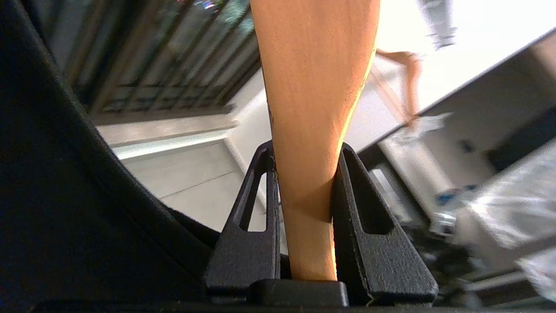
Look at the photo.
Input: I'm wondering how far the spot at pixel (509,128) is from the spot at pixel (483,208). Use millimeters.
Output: 1453 millimeters
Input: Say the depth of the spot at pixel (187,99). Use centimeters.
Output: 147.1 centimeters
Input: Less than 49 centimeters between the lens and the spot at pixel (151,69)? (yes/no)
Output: no
